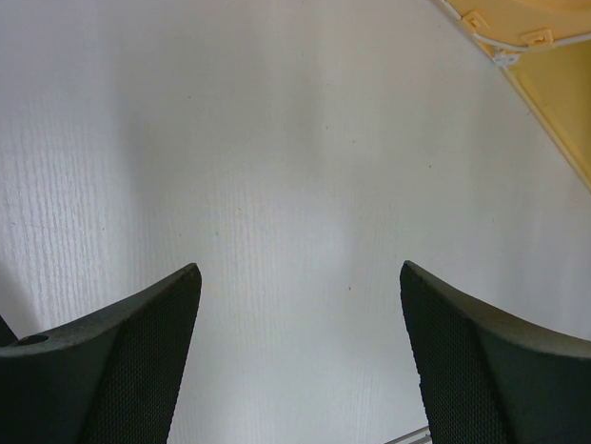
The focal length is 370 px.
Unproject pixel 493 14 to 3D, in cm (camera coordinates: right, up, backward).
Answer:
(16.3, 17.0, -30.2)

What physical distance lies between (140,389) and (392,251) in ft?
0.986

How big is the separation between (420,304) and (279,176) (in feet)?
0.642

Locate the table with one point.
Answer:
(277, 165)

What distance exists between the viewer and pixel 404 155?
1.131 feet

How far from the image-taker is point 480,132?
0.377 m

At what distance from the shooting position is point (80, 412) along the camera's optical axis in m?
0.071

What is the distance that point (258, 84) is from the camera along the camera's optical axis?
27.7cm

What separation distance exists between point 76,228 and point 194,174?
0.085m

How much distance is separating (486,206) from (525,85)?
0.432 feet

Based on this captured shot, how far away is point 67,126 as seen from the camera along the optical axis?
23.4cm

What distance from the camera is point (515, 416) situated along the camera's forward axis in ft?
0.223

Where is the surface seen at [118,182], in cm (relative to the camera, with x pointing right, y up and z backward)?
(-12.0, 2.7, -25.3)

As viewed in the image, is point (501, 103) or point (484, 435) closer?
point (484, 435)

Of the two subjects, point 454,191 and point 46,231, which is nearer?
point 46,231

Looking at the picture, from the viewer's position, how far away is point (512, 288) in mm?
457

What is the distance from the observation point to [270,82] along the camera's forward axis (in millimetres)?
280
